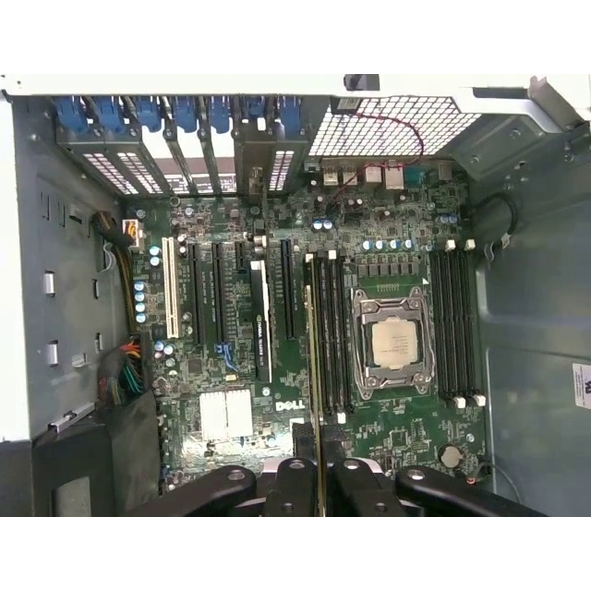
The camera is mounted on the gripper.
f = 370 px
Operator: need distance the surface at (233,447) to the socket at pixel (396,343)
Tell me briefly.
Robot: approx 17.6 cm
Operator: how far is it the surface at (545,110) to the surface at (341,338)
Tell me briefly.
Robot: Best guess: 22.1 cm.
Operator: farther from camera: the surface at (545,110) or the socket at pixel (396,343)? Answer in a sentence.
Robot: The more distant is the socket at pixel (396,343).
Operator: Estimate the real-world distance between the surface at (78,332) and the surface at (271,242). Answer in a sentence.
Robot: That's roughly 17.2 cm.
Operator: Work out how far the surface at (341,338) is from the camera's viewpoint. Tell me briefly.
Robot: Depth: 33.7 cm.
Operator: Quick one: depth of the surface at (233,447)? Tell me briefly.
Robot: 32.5 cm from the camera.
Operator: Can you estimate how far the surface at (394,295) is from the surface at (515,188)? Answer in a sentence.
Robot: They're about 13.3 cm apart.
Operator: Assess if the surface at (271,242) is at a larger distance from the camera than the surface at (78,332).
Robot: Yes
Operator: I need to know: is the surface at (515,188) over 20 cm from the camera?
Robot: Yes
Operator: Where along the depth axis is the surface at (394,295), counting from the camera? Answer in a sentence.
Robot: The depth is 34.7 cm.
